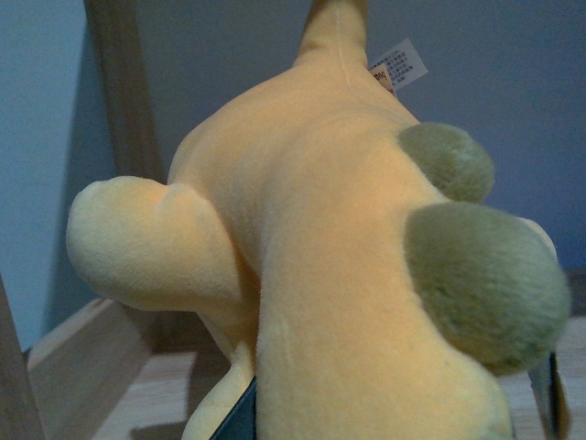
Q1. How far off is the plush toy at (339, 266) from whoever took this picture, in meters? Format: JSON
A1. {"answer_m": 0.062}

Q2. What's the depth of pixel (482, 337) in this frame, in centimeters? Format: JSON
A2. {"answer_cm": 5.2}

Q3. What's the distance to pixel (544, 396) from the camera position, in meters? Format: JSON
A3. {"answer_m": 0.090}

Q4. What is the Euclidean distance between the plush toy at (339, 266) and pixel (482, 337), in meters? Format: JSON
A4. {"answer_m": 0.024}

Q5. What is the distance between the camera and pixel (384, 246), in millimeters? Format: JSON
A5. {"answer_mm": 60}

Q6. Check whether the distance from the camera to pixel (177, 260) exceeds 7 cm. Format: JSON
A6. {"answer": true}

